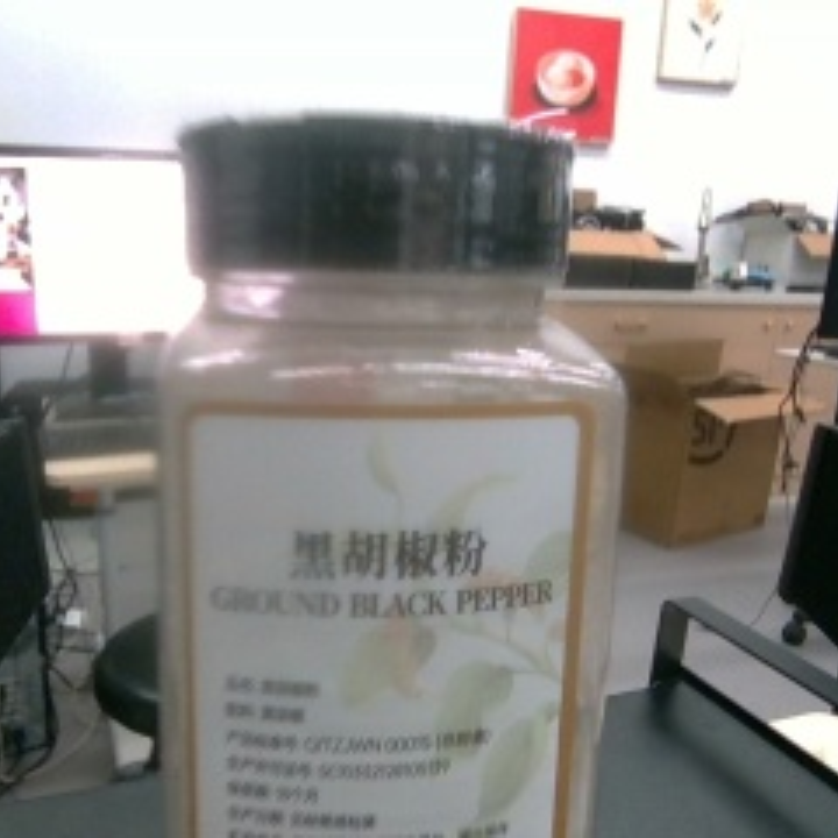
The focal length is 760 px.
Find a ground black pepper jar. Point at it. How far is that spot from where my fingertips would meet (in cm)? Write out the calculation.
Where the fingertips would meet: at (405, 463), depth: about 11.2 cm
Ground black pepper jar: at (389, 508), depth: about 9.8 cm
Forward = object depth - fingertip depth = 9.8 - 11.2 = -1.4 cm
Right of the fingertips: about -0.3 cm
Down from the fingertips: about 0.5 cm
Total distance = sqrt(forward^2 + right^2 + down^2) = sqrt((-1.4)^2 + (-0.3)^2 + 0.5^2) = 1.5 cm
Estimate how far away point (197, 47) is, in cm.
261.6
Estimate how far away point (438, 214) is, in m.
0.100
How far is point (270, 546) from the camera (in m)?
0.099
